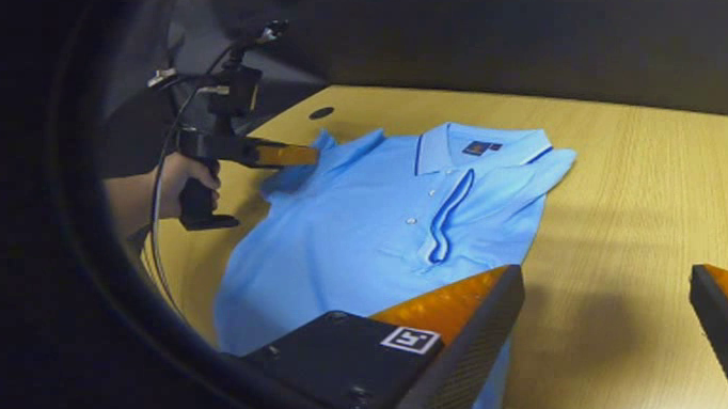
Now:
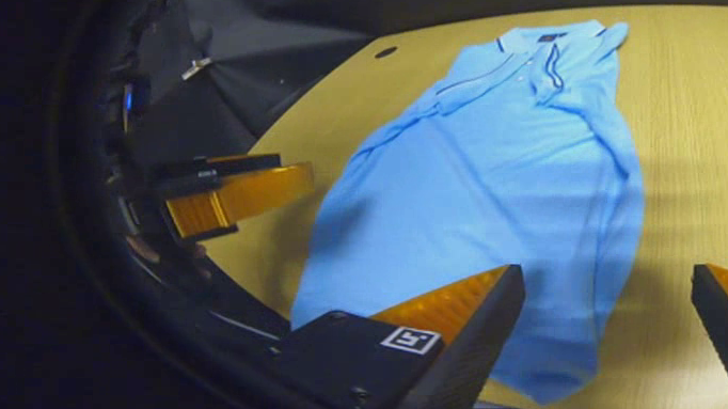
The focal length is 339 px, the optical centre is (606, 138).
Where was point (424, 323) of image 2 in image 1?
on the gripper
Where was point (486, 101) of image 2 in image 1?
[365, 239]
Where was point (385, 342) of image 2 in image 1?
on the gripper
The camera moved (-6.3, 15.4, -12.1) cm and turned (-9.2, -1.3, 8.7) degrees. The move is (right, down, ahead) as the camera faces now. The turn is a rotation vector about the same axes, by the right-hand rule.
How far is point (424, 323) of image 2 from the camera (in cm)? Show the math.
In image 1: it moves with the camera, so can't triangulate
Estimated depth ≈ 8.2 cm
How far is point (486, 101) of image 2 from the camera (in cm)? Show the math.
In image 1: (365, 239)
Lens distortion: too large to triangulate
Estimated depth ≈ 40.0 cm
